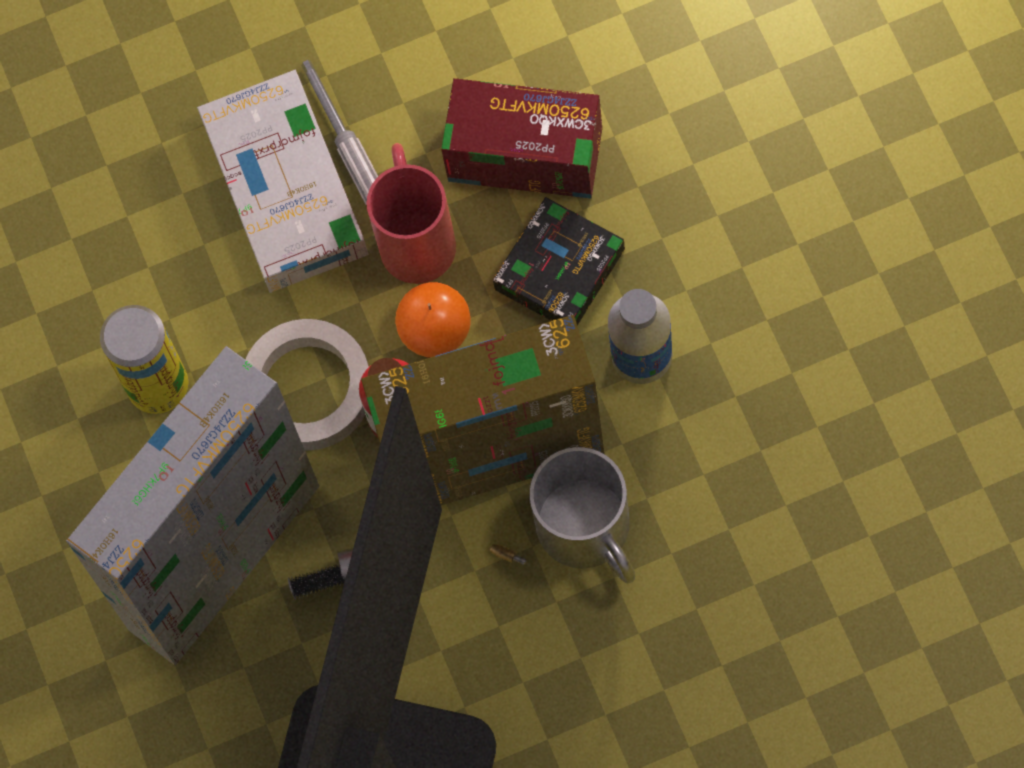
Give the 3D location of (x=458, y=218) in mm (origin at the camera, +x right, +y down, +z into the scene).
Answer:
(-46, -142, 2891)

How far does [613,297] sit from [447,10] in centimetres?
30.5

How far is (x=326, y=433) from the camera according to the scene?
110.74 inches

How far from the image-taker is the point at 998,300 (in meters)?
2.838

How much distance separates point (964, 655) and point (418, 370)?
0.509 meters

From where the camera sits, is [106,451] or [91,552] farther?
[106,451]

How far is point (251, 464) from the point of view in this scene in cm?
263.0

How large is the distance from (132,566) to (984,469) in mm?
727

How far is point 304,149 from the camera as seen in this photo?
288.0 cm

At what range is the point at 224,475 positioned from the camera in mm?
2589

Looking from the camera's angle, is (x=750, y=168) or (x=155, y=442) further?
(x=750, y=168)

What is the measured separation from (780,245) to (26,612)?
70.5 centimetres

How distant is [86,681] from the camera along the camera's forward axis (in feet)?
9.134

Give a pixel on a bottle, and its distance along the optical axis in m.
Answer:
[640,337], 2.743 m

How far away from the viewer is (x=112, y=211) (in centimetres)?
291.4

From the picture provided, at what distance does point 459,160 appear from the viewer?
2.850 m

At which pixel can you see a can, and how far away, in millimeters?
(144, 359), 2728 millimeters

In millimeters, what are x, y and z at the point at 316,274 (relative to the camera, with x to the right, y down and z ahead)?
(-167, -93, 2882)
